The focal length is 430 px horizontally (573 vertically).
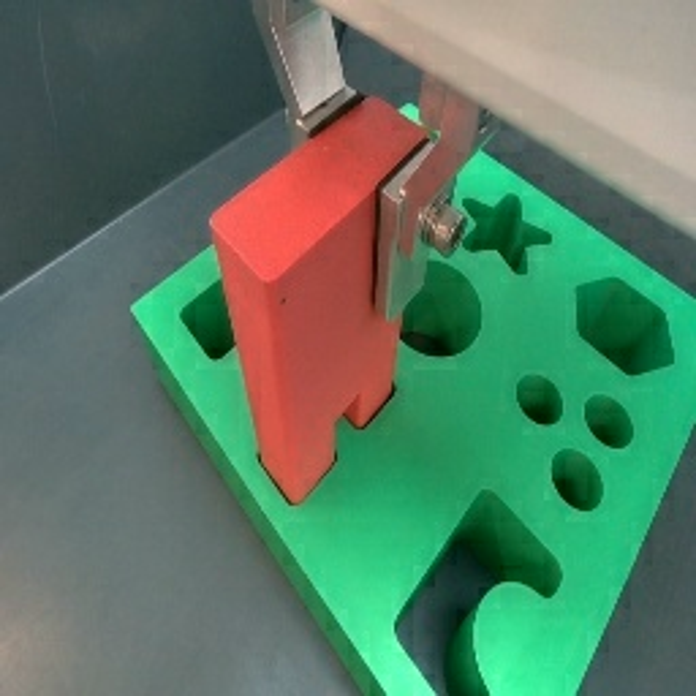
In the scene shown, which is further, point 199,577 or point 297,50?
point 199,577

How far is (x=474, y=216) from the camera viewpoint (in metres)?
0.277

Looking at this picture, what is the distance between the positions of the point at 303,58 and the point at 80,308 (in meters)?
0.245

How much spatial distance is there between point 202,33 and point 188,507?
282 millimetres

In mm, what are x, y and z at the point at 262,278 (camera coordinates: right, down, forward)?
(-19, -13, 103)

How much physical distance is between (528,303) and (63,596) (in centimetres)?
26.3

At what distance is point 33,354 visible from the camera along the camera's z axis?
0.271 m

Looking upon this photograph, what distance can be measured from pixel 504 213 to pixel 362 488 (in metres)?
0.178

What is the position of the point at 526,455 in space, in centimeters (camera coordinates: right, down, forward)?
(8.4, 3.6, 19.0)

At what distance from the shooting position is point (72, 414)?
25.0cm

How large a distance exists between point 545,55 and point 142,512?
0.760 feet

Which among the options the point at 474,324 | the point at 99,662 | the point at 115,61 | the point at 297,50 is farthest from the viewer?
the point at 115,61

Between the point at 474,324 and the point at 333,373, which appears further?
the point at 474,324

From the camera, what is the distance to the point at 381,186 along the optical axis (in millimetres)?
117

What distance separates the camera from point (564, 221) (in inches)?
10.41

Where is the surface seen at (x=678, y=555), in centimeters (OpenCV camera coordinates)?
(17.5, 8.1, 21.8)

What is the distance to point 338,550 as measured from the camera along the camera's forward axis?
0.169 m

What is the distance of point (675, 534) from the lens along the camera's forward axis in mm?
224

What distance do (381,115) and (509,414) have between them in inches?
4.91

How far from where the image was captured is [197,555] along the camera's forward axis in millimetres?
214

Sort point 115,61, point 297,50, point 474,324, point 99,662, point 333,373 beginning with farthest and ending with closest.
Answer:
point 115,61, point 474,324, point 99,662, point 333,373, point 297,50

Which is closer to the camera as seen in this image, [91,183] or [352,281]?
[352,281]

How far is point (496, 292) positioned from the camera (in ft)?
0.772
